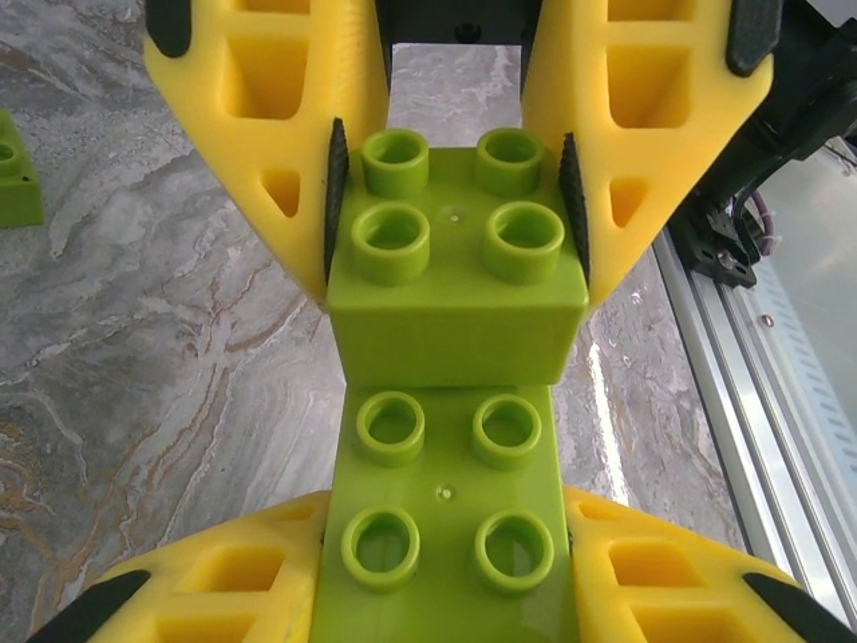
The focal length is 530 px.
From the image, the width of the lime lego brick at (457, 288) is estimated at 3.1 cm.
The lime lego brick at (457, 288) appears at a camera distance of 6.5 cm.
